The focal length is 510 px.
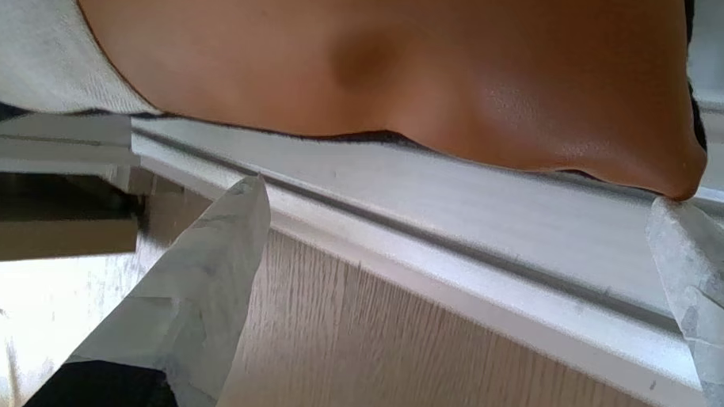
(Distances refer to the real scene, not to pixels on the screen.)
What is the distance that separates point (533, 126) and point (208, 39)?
0.096 metres

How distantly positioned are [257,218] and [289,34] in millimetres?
47

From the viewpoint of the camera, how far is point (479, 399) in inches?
10.85

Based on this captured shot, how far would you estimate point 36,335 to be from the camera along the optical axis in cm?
107.2

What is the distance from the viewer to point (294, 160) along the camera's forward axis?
0.288 meters

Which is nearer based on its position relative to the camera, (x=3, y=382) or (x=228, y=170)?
(x=228, y=170)

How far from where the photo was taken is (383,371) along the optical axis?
336 millimetres

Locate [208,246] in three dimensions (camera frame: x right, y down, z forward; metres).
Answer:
(-0.031, 0.009, 0.105)

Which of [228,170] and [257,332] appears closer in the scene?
[228,170]

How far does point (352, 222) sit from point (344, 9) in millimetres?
153

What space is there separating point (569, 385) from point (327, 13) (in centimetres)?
20.6

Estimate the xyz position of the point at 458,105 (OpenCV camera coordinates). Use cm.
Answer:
(2.2, -2.2, 11.7)

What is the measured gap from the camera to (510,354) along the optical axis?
0.260 m

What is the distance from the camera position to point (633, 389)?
0.546 feet

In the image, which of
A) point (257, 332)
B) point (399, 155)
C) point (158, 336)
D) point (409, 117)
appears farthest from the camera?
point (257, 332)

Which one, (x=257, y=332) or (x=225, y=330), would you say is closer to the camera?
(x=225, y=330)

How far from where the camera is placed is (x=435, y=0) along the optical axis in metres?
0.106

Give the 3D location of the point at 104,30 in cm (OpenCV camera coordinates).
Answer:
(-8.8, -5.9, 18.8)

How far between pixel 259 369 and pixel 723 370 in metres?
0.424

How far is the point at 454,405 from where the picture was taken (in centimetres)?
29.0

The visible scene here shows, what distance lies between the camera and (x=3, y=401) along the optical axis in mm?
1340

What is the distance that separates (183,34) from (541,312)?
152 millimetres

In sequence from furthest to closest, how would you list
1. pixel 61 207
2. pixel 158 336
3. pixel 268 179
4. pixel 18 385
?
1. pixel 18 385
2. pixel 61 207
3. pixel 268 179
4. pixel 158 336
